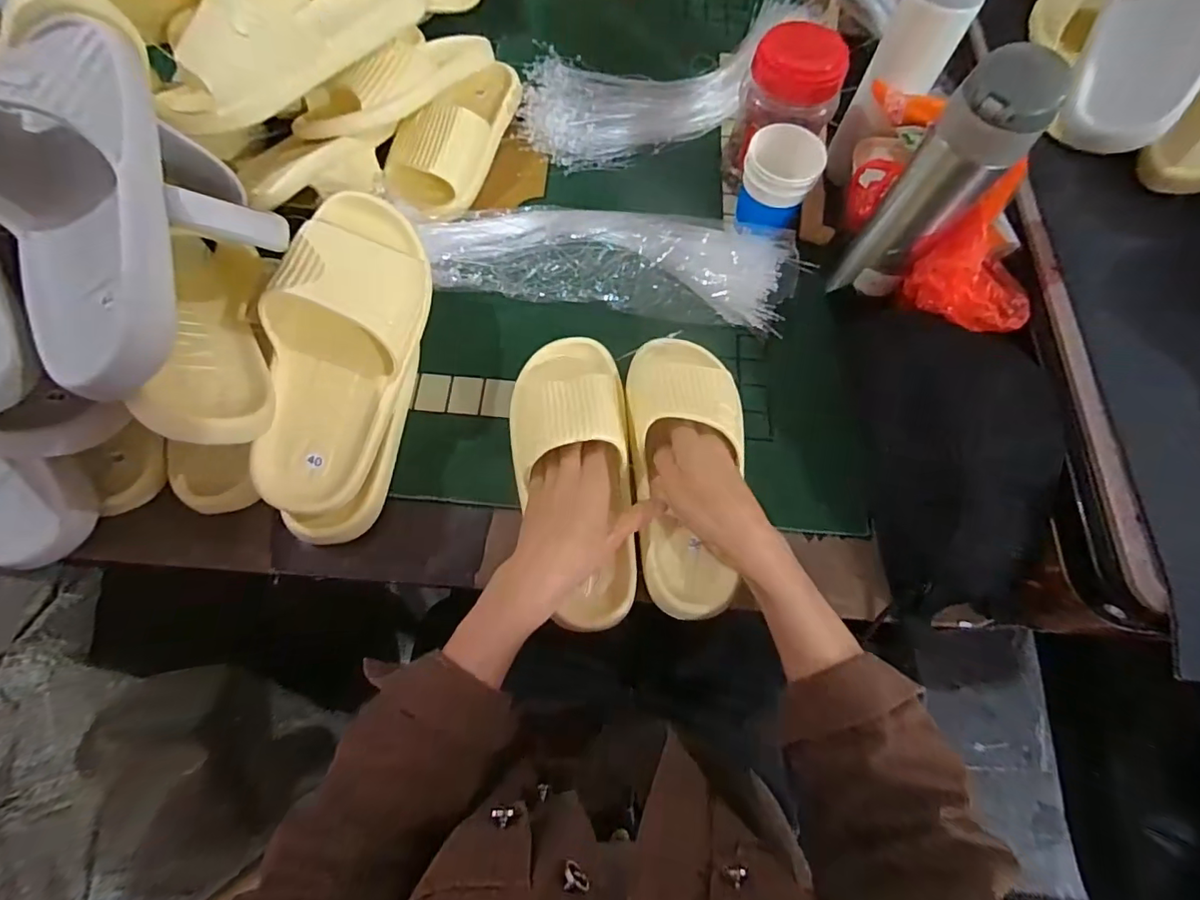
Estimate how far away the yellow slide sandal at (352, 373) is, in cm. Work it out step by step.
Endpoints: (366, 194), (298, 515)
True size ≈ 26.2 cm
Size in pixels = √((366 − 298)² + (515 − 194)²) = 328 px
Focal length ≈ 520 px
Depth = focal length × true size / size in pixels = 520 × 26.2 / 328 = 41.5 cm
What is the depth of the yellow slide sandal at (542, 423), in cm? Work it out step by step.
Endpoints: (562, 338), (582, 632)
True size ≈ 24.7 cm
Size in pixels = √((582 − 562)² + (632 − 338)²) = 295 px
Depth = focal length × true size / size in pixels = 520 × 24.7 / 295 = 43.5 cm
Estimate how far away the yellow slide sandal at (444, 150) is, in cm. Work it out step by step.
Endpoints: (496, 61), (426, 217)
True size ≈ 18.5 cm
Size in pixels = √((496 − 426)² + (217 − 61)²) = 171 px
Depth = focal length × true size / size in pixels = 520 × 18.5 / 171 = 56.3 cm
